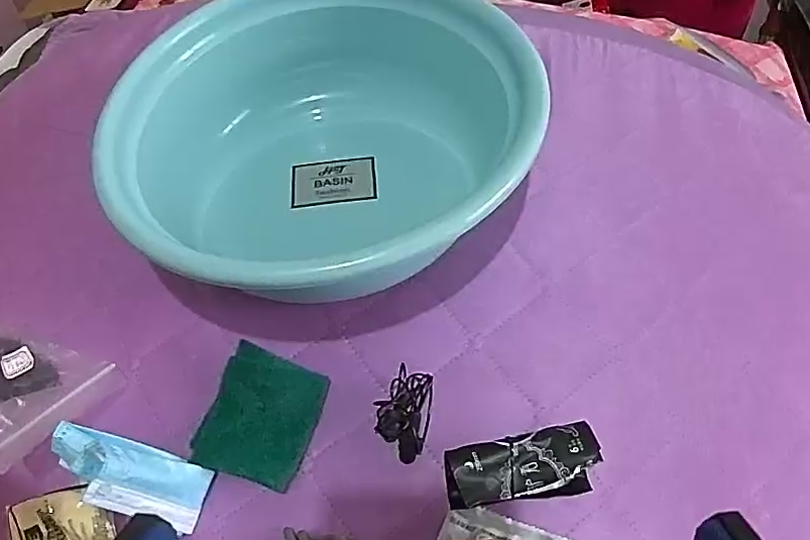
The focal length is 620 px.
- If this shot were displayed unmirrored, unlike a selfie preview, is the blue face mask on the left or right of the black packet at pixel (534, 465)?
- left
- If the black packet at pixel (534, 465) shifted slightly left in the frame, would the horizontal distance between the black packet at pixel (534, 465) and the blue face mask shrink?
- yes
